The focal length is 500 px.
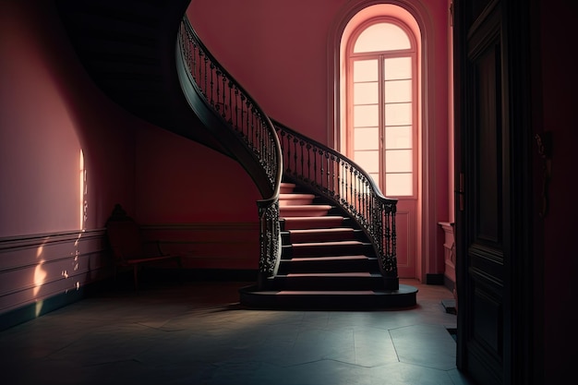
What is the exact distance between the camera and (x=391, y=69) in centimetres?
805

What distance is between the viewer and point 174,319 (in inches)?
192

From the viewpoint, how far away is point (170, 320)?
15.9 feet

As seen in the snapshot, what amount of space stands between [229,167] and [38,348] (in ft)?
14.1

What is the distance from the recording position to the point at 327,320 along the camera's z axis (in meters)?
4.81

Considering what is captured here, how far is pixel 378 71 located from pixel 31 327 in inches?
239

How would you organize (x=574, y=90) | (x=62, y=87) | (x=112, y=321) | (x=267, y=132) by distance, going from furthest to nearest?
(x=267, y=132)
(x=62, y=87)
(x=112, y=321)
(x=574, y=90)

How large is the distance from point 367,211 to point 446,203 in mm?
1361

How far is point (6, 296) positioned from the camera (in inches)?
182

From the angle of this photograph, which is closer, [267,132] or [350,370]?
[350,370]

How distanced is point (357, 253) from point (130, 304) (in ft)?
9.22

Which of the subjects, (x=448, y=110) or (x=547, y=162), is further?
(x=448, y=110)

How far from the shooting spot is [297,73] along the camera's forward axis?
7930 millimetres

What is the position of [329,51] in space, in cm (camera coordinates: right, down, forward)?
(63, -221, 783)

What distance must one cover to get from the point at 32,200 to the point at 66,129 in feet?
3.57

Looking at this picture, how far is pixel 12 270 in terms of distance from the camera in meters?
4.75

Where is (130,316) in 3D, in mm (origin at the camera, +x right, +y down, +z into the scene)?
(-1606, 1255, 5078)

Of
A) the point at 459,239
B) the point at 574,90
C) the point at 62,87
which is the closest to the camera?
the point at 574,90

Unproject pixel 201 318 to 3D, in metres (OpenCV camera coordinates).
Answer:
(-0.86, 1.24, 4.96)

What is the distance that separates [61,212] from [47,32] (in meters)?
1.99

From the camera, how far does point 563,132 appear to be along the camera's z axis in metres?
1.97

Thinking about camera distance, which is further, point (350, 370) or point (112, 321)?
point (112, 321)

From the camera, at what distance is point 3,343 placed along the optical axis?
160 inches
